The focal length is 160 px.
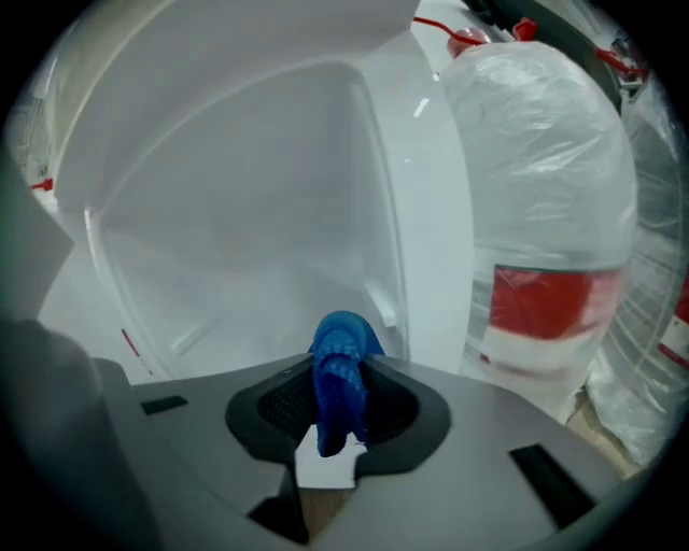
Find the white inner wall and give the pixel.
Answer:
(249, 226)

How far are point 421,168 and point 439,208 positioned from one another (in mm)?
16

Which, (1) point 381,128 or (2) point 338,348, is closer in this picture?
(1) point 381,128

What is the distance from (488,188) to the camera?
0.080 metres

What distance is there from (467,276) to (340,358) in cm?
7.9

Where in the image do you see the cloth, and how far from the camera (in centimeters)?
(342, 370), 8.1 centimeters

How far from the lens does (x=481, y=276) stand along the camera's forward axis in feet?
0.339

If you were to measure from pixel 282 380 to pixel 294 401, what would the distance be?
16mm

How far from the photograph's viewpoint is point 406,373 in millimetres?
72

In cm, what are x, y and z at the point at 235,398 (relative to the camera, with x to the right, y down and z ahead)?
(-4.2, 4.8, 4.7)

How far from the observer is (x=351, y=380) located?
0.259 feet

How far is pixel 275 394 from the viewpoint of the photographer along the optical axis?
0.190 feet

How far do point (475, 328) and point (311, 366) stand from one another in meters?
0.138

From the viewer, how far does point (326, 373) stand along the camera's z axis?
0.081 metres

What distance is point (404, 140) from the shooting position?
46 mm

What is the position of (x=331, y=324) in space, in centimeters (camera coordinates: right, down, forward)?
(-0.9, 3.4, 10.7)

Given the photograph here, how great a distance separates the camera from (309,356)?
0.094m

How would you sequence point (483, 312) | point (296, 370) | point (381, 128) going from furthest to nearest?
point (483, 312) → point (296, 370) → point (381, 128)

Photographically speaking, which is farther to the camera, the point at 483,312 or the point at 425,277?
the point at 483,312
